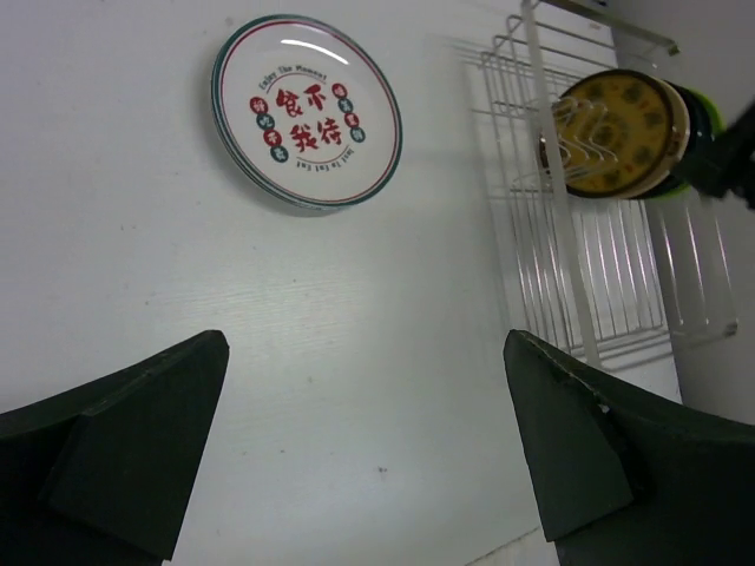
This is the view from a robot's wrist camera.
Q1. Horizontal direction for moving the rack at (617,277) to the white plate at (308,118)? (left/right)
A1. left

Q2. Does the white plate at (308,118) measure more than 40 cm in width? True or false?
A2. False

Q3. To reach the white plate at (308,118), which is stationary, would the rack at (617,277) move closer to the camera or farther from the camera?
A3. closer

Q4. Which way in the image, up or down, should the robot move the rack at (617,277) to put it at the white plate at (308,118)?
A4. up

